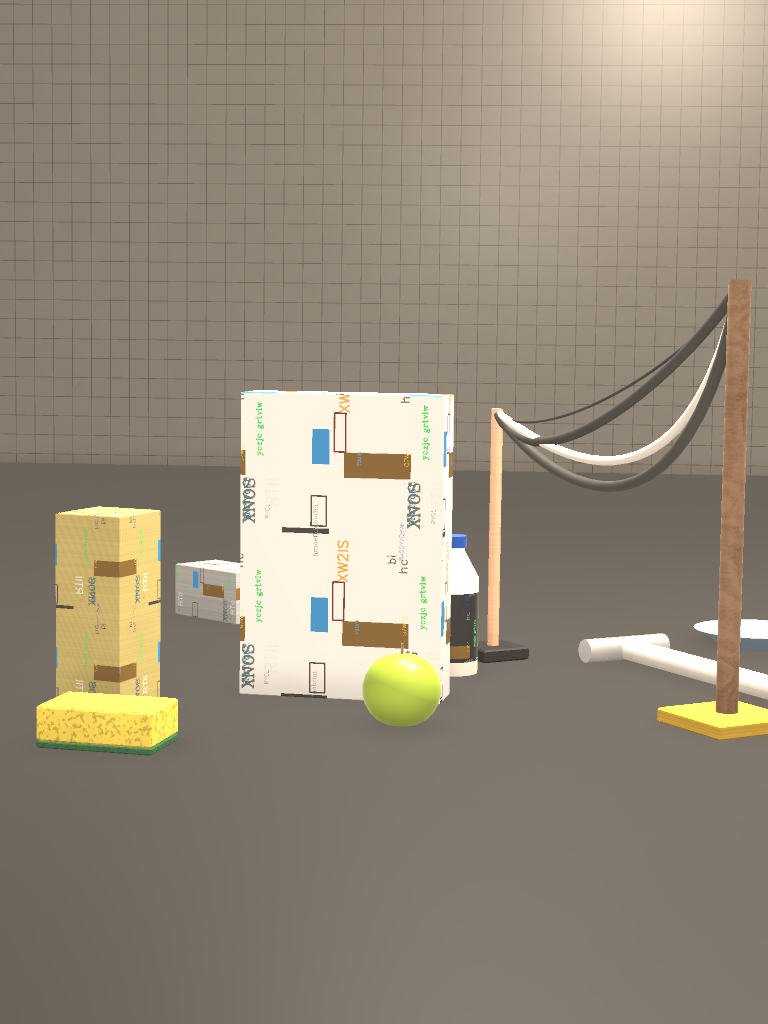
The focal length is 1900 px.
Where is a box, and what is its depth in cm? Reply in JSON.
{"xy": [108, 601], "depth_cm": 177.3}
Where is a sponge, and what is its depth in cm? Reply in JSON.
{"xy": [107, 723], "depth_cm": 170.0}
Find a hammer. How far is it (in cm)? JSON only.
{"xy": [666, 660], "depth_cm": 211.8}
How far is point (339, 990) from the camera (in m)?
1.105
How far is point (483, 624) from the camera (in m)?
2.455
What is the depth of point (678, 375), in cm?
495.4
